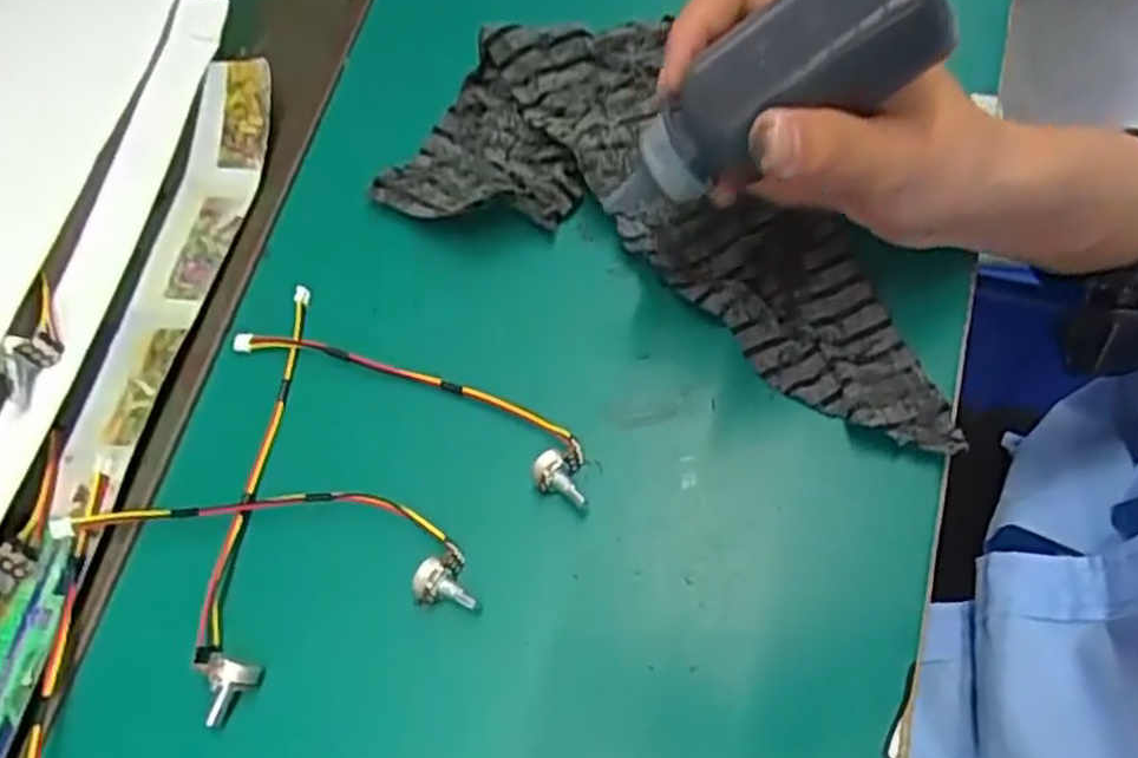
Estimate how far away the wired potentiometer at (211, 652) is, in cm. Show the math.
Edges: (294, 290), (238, 701)
Physical size: about 16.0 cm
Size in the image = sqrt((294 - 238)^2 + (701 - 290)^2) = 415 px
Focal length: about 850 px
Depth = focal length * physical size / size in the image = 850 * 16.0 / 415 = 32.8 cm
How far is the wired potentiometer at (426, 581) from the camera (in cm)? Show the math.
Edges: (51, 523), (477, 603)
Physical size: about 16.4 cm
Size in the image = sqrt((477 - 51)^2 + (603 - 523)^2) = 433 px
Depth = focal length * physical size / size in the image = 850 * 16.4 / 433 = 32.2 cm
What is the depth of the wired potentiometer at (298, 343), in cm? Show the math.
Edges: (233, 338), (582, 494)
Physical size: about 15.3 cm
Size in the image = sqrt((582 - 233)^2 + (494 - 338)^2) = 382 px
Depth = focal length * physical size / size in the image = 850 * 15.3 / 382 = 34.0 cm
